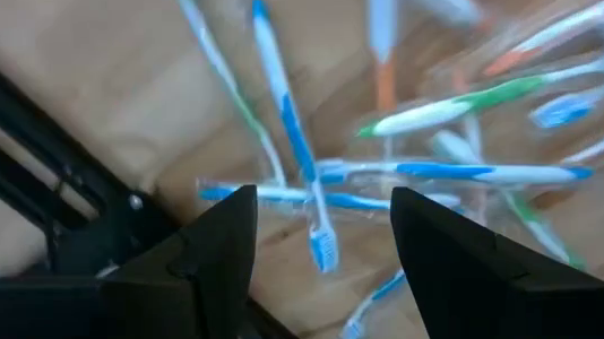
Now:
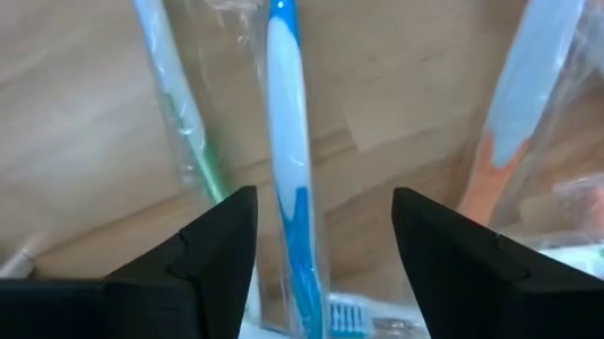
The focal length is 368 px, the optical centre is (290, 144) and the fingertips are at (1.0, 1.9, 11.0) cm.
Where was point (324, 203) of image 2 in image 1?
[305, 111]
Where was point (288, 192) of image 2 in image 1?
[279, 98]
